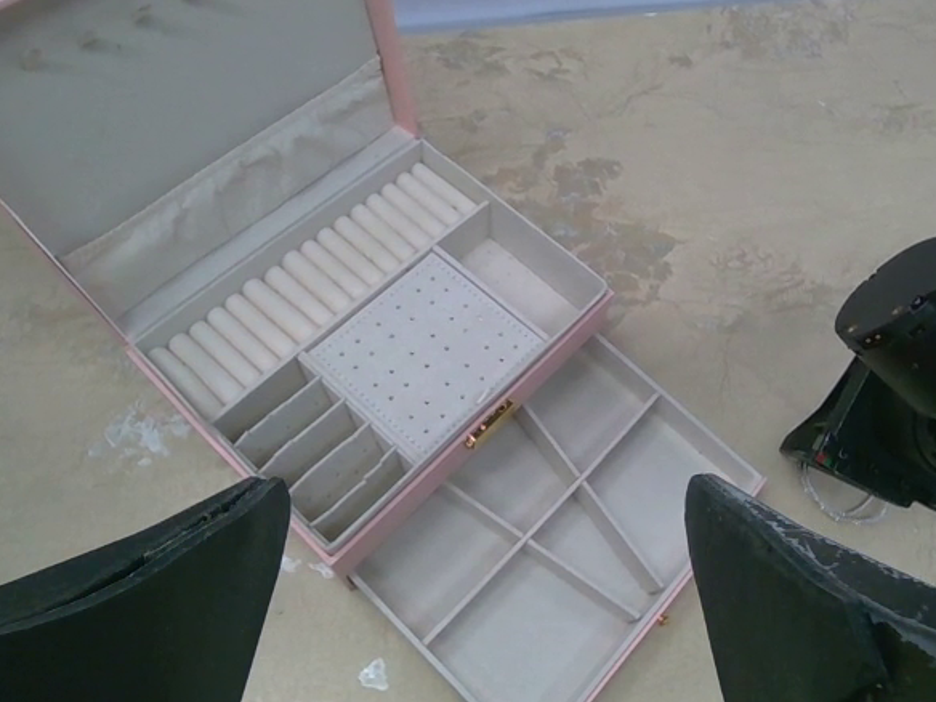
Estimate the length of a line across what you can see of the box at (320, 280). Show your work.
Actual size ~ 22.8 cm
Edge pixels: (180, 409), (450, 162)
Size in pixels = sqrt((450 - 180)**2 + (409 - 162)**2) = 366 px
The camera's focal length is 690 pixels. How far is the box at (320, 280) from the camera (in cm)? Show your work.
Distance from the camera = focal length * actual size / size in pixels = 690 * 22.8 / 366 = 43.0 cm
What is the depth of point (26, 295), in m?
0.473
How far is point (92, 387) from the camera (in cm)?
44.8
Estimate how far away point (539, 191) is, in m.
0.555
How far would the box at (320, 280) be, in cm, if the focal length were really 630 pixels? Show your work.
Distance from the camera = focal length * actual size / size in pixels = 630 * 22.8 / 366 = 39.2 cm
